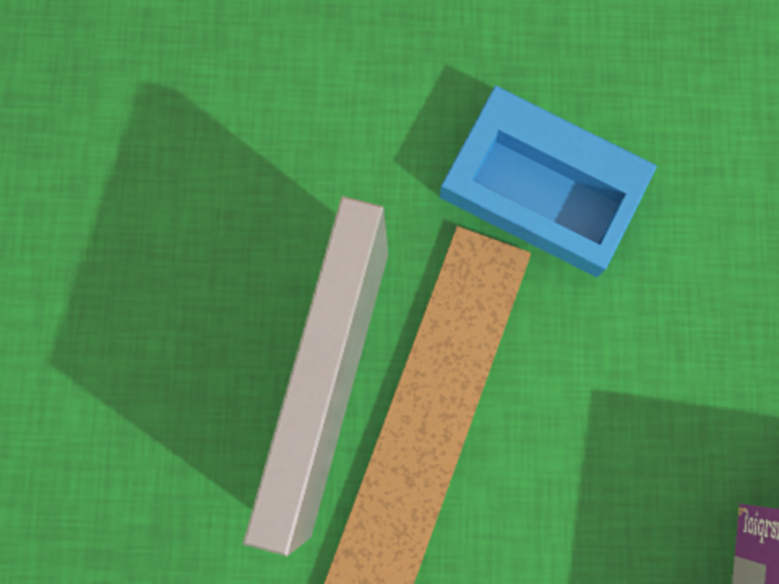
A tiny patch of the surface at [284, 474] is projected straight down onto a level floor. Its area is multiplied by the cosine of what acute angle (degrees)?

0°.

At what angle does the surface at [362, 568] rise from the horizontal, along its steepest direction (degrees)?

0°.

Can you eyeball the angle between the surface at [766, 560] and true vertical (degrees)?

0°.

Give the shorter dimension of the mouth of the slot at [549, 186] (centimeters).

2.2 centimetres.

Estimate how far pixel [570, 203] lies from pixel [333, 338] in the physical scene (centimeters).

12.2 centimetres.

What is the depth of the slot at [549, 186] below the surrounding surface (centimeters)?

1.4 centimetres.

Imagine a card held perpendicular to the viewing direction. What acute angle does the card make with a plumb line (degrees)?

80°.

